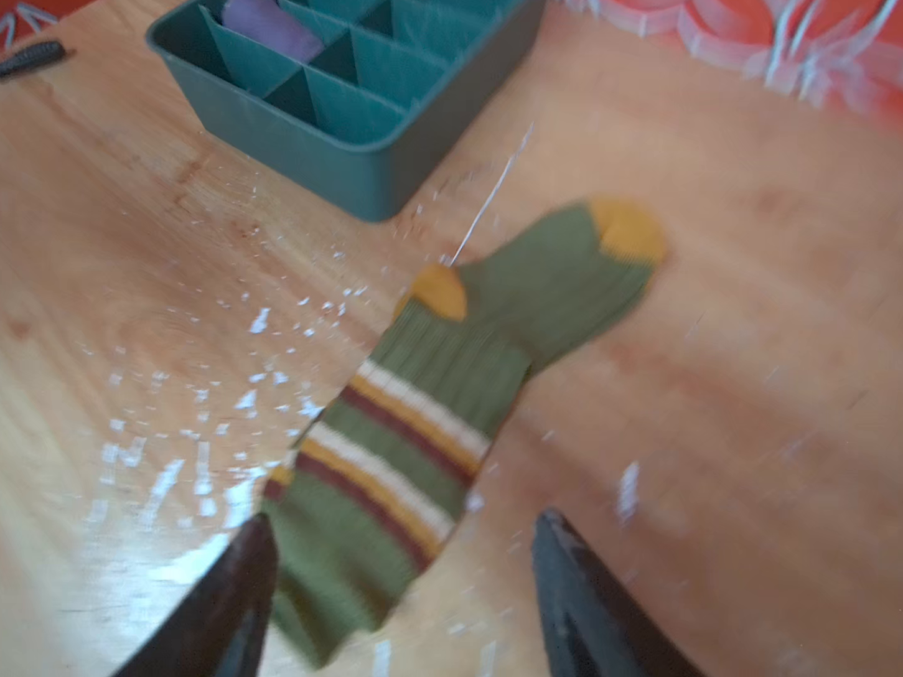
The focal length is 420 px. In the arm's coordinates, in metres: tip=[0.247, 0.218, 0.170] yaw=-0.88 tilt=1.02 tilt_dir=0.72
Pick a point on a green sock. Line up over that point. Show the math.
Green sock: pixel (364, 498)
Going straight down, the gripper lands at: (415, 552)
Gap right in the picture: about -0.029 m
Gap up in the picture: about 0.025 m
Picture right, in the arm's axes = (cos(yaw), sin(yaw)) = (cos(-0.88), sin(-0.88)) = (0.637, -0.771)
Picture up, in the arm's axes = (-sin(yaw), cos(yaw)) = (0.771, 0.637)
Move = gap right * picture right + gap up * picture up = -0.029 * (0.637, -0.771) + 0.025 * (0.771, 0.637) = (0.001, 0.038) m
Goal = tip + move = (0.247, 0.218) + (0.001, 0.038) = (0.248, 0.256) m
Distance to move = sqrt(0.001^2 + 0.038^2) = 0.038 m
Lined up to begin with (within 0.02 m)? 0.038 >= 0.02, so no
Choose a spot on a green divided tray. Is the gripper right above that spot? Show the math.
Green divided tray: pixel (422, 8)
Going straight down, the gripper lands at: (415, 552)
Gap right in the picture: about 0.014 m
Gap up in the picture: about 0.386 m
Picture right, in the arm's axes = (cos(yaw), sin(yaw)) = (cos(-0.88), sin(-0.88)) = (0.637, -0.771)
Picture up, in the arm's axes = (-sin(yaw), cos(yaw)) = (0.771, 0.637)
Move = gap right * picture right + gap up * picture up = 0.014 * (0.637, -0.771) + 0.386 * (0.771, 0.637) = (0.307, 0.235) m
Goal = tip + move = (0.247, 0.218) + (0.307, 0.235) = (0.554, 0.453) m
Distance to move = sqrt(0.307^2 + 0.235^2) = 0.387 m
Lined up (within 0.02 m)? 0.387 >= 0.02, so no
